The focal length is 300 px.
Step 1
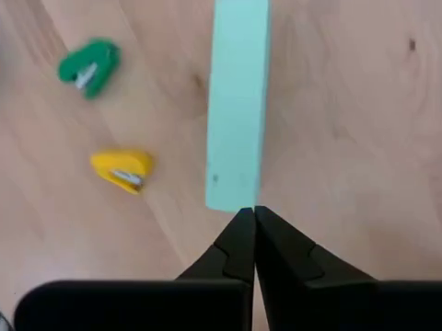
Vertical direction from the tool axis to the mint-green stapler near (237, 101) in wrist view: up
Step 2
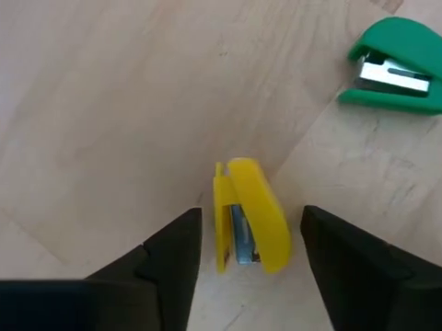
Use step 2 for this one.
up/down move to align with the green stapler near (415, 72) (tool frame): up 0.051 m
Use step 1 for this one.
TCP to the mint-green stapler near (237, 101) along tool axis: 0.058 m
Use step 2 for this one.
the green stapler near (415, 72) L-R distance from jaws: right 0.049 m
